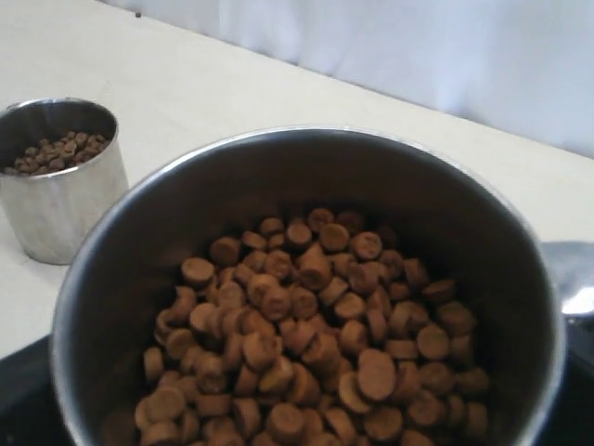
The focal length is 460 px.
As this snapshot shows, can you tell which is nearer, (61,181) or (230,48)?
(61,181)

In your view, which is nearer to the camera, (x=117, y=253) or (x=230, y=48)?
(x=117, y=253)

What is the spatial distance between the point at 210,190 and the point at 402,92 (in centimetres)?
44.6

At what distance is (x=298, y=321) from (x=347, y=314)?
1.0 cm

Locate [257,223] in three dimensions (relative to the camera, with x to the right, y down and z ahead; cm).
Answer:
(-1.1, 0.5, 12.7)

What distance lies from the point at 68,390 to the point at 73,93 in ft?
1.558

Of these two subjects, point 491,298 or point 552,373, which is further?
point 491,298

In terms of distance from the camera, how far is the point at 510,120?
48.1 cm

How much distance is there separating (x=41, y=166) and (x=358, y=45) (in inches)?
13.59

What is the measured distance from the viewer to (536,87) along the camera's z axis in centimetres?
44.9

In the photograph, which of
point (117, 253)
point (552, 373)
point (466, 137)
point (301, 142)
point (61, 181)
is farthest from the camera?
point (466, 137)

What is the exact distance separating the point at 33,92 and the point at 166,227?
45.6 cm

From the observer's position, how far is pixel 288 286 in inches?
4.18

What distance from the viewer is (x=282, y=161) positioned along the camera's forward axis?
11.9 cm

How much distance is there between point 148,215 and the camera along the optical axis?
0.100 metres

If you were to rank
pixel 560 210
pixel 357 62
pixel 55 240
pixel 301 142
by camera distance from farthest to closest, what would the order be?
pixel 357 62
pixel 560 210
pixel 55 240
pixel 301 142

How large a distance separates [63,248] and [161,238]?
9.31 inches

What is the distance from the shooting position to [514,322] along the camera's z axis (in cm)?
8.8

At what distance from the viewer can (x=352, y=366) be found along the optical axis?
7.6 centimetres

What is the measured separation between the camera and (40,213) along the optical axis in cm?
28.2

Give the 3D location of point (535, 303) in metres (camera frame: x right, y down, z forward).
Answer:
(0.043, 0.018, 0.083)

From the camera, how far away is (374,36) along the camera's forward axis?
49.2 centimetres

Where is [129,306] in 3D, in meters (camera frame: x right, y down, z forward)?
(-0.036, 0.022, 0.099)
